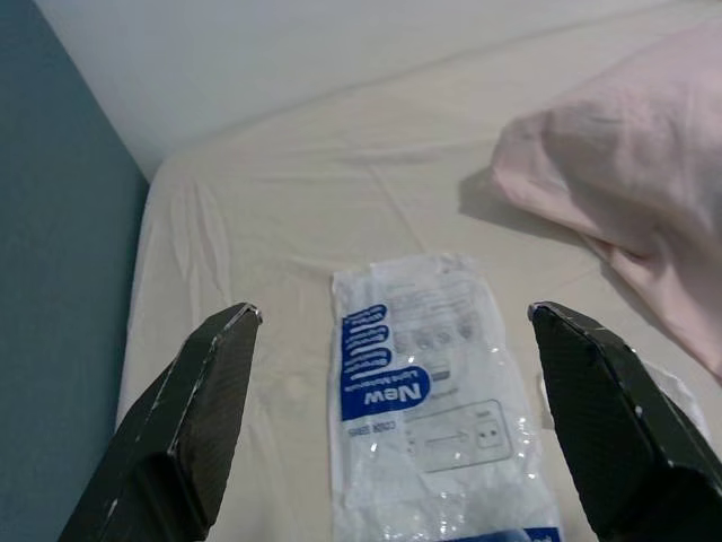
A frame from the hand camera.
The camera's distance to pixel (31, 24) comes out to 58.0 centimeters.
From the lens, the bag near (428, 396) is about 42.2 centimeters away.
The segment joining the bag near (428, 396) and pixel (31, 24) has a length of 65.3 centimeters.
Comparing pixel (445, 404) with pixel (564, 246), the nearer to the camera is pixel (445, 404).
The camera depth at pixel (454, 63) is 84.9 centimeters.
From the lens, pixel (508, 303) is about 46.8 centimeters away.
The direct distance between pixel (564, 246) and pixel (508, 303) works out to 9.4 centimeters.
